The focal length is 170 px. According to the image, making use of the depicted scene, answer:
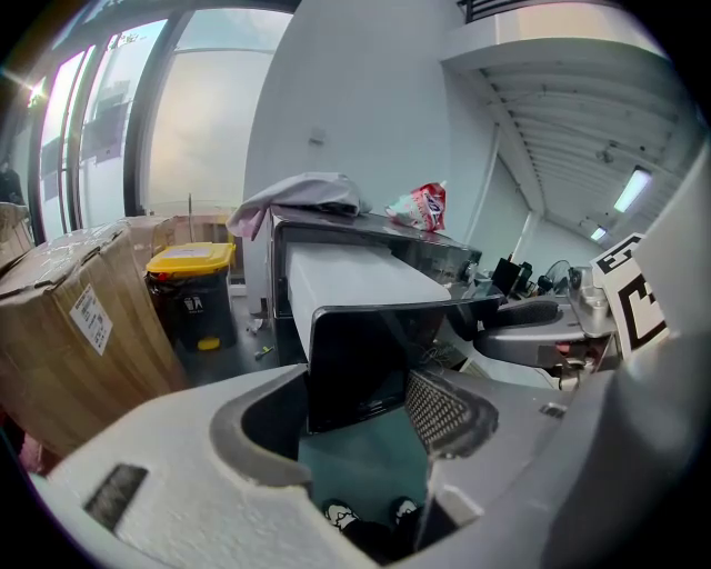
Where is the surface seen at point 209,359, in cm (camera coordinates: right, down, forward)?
(-81.0, 43.2, 70.0)

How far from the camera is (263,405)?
0.198 ft

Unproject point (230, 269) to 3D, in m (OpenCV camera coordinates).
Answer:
(-1.116, -0.110, 1.286)

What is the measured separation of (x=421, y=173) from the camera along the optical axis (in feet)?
3.898

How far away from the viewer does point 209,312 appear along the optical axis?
0.667 meters

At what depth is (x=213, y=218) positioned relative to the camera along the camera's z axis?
1.074 m

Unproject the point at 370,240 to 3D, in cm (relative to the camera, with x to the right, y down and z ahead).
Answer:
(2.2, -6.2, 24.6)

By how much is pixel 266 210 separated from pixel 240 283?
120.2 cm

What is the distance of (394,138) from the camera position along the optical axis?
955mm

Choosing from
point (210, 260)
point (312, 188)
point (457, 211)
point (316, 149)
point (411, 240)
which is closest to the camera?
point (411, 240)

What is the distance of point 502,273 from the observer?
2198mm

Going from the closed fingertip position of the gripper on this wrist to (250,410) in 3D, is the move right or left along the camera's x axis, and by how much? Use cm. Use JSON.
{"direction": "left", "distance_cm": 5.1}

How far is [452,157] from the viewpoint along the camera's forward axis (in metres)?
1.224

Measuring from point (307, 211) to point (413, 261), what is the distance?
8.77 inches

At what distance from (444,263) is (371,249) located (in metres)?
0.193

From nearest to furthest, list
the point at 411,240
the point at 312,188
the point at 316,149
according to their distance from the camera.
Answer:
1. the point at 411,240
2. the point at 312,188
3. the point at 316,149

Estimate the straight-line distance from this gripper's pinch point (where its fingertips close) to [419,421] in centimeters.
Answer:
5.4

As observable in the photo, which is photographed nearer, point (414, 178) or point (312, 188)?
point (312, 188)

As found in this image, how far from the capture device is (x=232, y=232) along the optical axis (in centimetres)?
33.2

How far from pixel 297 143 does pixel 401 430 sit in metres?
1.638

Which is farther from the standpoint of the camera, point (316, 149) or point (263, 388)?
point (316, 149)

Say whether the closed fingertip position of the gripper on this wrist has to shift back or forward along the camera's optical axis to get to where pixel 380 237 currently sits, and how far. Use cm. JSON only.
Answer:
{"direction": "forward", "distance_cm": 13.0}

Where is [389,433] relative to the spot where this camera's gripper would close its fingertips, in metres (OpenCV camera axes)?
(0.158, 0.696, 0.534)

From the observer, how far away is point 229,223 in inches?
12.28

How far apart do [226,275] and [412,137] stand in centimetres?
152.1

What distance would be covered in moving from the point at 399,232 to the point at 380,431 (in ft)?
2.946

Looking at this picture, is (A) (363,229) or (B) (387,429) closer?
(A) (363,229)
